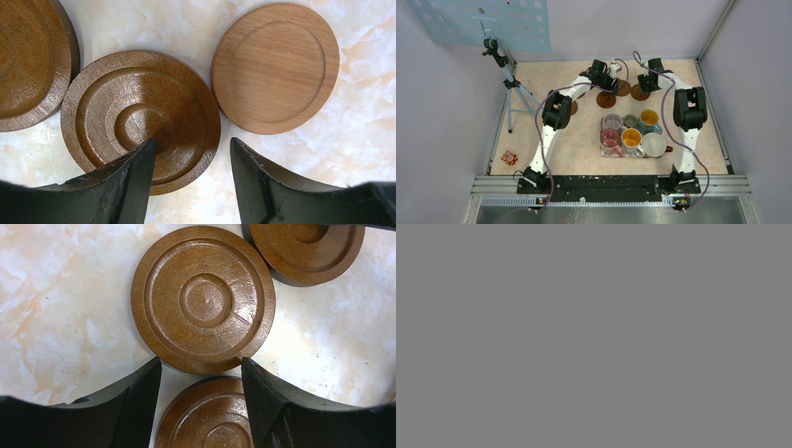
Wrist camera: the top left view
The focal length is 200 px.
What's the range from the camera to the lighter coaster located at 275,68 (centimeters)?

13.8 centimeters

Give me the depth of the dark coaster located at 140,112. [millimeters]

140 millimeters

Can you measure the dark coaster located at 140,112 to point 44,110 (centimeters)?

6.5 centimeters

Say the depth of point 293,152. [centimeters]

16.8 centimeters

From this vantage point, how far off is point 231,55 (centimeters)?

13.3 centimeters

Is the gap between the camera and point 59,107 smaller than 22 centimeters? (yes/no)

Yes

